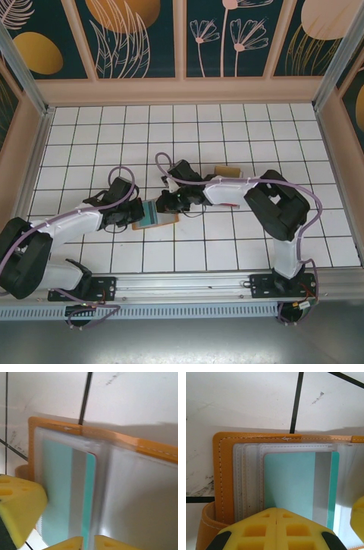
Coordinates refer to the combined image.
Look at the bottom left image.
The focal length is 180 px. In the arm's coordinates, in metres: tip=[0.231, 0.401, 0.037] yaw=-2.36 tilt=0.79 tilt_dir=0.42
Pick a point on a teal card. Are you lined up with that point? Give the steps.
Teal card: pixel (56, 477)
Going straight down, the gripper lands at: (112, 530)
Error right in the picture ≈ -0.044 m
Error up in the picture ≈ 0.028 m
Picture right, in the arm's axes = (cos(yaw), sin(yaw)) = (cos(-2.36), sin(-2.36)) = (-0.710, -0.704)
Picture up, in the arm's axes = (-sin(yaw), cos(yaw)) = (0.704, -0.710)
Move = error right × picture right + error up × picture up = -0.044 × (-0.710, -0.704) + 0.028 × (0.704, -0.710) = (0.051, 0.011) m
Target = tip + move = (0.231, 0.401) + (0.051, 0.011) = (0.282, 0.412) m
Length of the move = √(0.051² + 0.011²) = 0.052 m
Lined up (within 0.02 m)? 0.052 ≥ 0.02, so no
